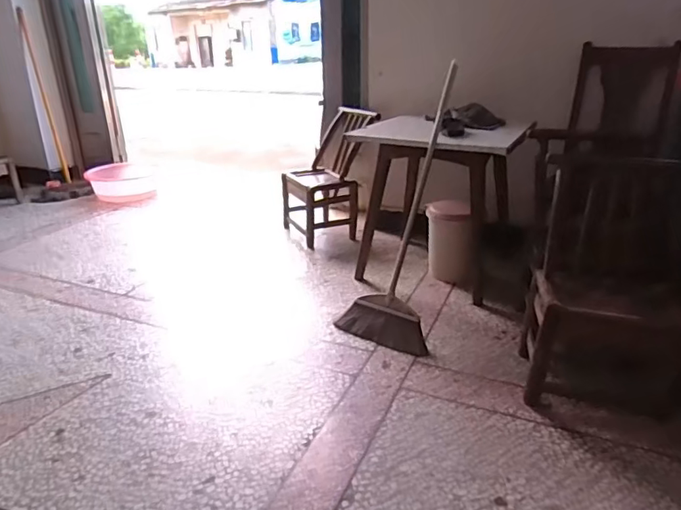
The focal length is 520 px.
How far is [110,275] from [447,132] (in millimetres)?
1573

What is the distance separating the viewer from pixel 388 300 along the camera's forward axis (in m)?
1.80

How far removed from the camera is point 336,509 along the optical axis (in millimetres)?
1147

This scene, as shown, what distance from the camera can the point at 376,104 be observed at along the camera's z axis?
275.6cm

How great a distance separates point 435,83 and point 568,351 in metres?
1.66

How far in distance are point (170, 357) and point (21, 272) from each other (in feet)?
3.69

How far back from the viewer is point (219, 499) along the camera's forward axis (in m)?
1.17

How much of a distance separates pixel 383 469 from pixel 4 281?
1.93 m

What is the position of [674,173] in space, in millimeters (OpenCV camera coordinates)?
(915, -225, 1429)

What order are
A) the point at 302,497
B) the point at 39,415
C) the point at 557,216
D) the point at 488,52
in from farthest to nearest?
the point at 488,52 > the point at 557,216 > the point at 39,415 > the point at 302,497

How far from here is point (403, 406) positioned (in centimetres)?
145.2

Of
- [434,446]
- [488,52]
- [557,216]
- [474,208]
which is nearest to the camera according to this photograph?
[434,446]

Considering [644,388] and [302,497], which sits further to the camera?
[644,388]

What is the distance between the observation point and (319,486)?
120.7cm

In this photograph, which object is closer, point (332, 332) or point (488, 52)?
point (332, 332)

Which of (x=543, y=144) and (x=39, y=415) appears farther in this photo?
(x=543, y=144)

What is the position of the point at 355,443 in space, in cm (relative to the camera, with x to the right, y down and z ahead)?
(3.8, 48.4, 133.4)

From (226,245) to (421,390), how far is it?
160.4 centimetres

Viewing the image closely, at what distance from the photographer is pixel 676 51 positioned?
2.04 meters

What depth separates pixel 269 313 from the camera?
205.9 cm

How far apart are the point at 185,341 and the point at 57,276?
89.7 centimetres

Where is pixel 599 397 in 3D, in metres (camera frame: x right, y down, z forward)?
(0.733, 0.403, 1.475)

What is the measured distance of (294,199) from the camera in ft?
9.52
